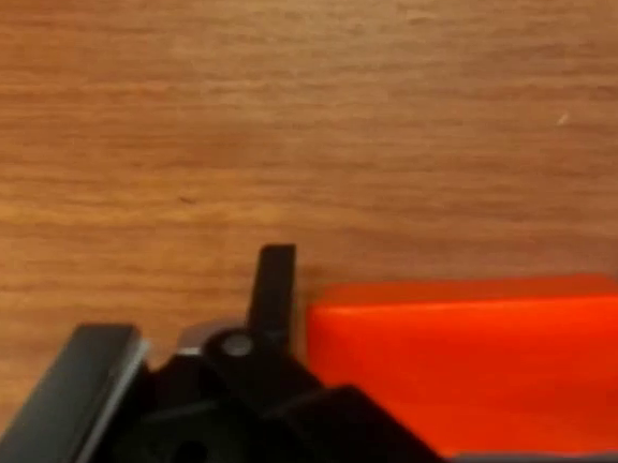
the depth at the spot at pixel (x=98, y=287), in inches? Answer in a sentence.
Along the camera's viewing axis, the spot at pixel (x=98, y=287) is 7.9 in out.

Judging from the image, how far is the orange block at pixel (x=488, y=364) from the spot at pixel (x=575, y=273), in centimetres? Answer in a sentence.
The direct distance between the orange block at pixel (x=488, y=364) and the spot at pixel (x=575, y=273) works out to 4.2 cm.

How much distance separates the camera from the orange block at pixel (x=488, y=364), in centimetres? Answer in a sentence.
The orange block at pixel (x=488, y=364) sits 14.3 cm from the camera.

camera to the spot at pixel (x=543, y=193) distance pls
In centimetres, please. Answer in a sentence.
The spot at pixel (x=543, y=193) appears at a camera distance of 17.3 cm.

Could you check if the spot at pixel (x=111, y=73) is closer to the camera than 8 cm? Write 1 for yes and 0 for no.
0

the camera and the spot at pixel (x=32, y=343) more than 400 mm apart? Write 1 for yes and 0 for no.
0

